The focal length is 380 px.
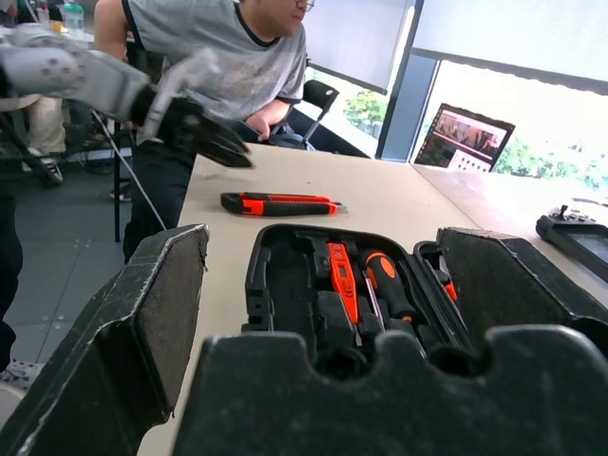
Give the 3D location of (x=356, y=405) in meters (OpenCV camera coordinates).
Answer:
(0.007, 0.022, 0.045)

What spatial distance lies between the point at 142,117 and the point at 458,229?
401mm

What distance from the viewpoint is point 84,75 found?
0.370 m

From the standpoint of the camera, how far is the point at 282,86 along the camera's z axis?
3.457 feet

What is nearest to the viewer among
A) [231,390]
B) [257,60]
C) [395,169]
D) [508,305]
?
[231,390]

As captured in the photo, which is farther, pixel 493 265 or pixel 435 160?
pixel 435 160

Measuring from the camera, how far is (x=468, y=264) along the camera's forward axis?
87 mm

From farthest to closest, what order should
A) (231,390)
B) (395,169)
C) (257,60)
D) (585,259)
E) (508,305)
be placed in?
1. (257,60)
2. (395,169)
3. (585,259)
4. (508,305)
5. (231,390)

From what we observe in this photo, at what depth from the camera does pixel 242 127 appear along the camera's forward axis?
3.349 ft

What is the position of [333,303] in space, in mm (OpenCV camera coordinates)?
(26, 57, 278)

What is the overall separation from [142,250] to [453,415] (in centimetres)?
6.0

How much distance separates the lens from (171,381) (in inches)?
2.70

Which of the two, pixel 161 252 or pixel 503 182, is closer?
pixel 161 252

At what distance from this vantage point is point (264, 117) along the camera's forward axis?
3.470 ft

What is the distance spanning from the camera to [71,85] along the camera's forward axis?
0.370 meters

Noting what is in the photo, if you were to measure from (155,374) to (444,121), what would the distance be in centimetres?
120.5

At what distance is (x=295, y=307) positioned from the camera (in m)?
0.295

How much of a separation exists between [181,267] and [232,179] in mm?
441

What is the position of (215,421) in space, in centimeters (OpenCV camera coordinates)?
(-1.0, 2.3, 4.3)

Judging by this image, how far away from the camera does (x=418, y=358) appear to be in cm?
5.0

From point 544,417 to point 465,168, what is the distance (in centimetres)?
105.3

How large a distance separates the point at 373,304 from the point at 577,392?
0.250 meters

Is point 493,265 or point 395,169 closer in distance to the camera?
point 493,265
